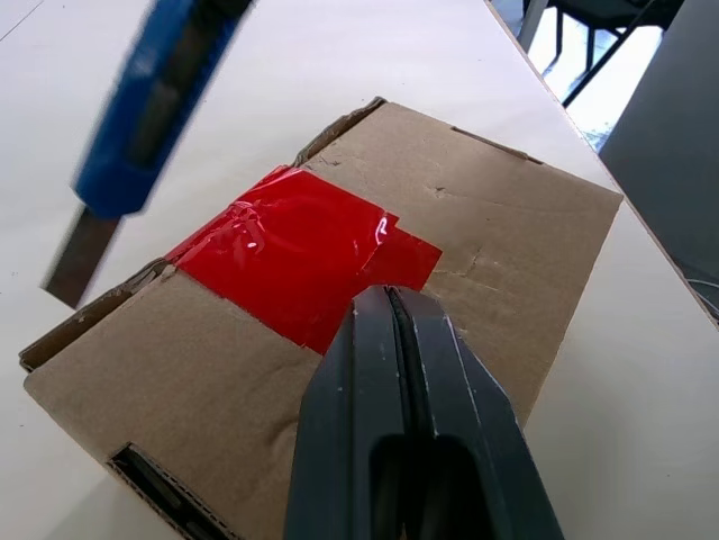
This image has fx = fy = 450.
> What's the camera depth reading for point (383,213), in cm? No need to be exact.
13
> What is the true 3D distance from point (252,433) to point (645,239), in cm? No need to be exact.
19
> Which lies at the greater depth: point (497,354) or point (645,239)?
point (645,239)
> What's the as-the-crow-flies distance from point (319,285) to point (202,341), in cm? No need to be exact.
3
> the depth at point (319,285), in cm? No need to be exact.
11
> From where this photo was taken, how far away is point (202,341), in cm? No need to be exact.
10
> Please tell me the depth of point (582,191) as seen from the camera. (Unit: cm) No need to be exact.
14
